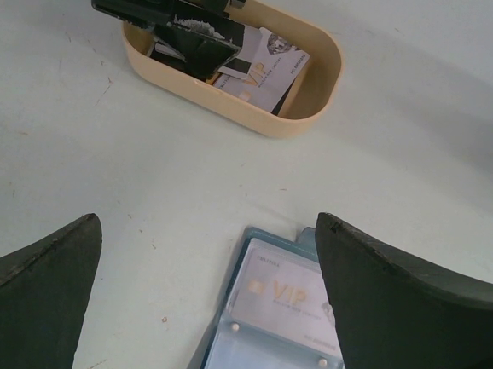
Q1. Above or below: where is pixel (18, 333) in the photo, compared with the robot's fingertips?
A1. Below.

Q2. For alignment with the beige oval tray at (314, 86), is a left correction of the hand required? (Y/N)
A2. N.

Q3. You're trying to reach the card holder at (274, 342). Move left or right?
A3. Right.

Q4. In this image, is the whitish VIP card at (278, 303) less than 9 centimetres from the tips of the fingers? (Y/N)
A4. N.

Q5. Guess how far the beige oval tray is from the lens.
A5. 32.8 centimetres.

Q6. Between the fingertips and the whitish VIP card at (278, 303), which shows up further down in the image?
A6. The whitish VIP card at (278, 303).

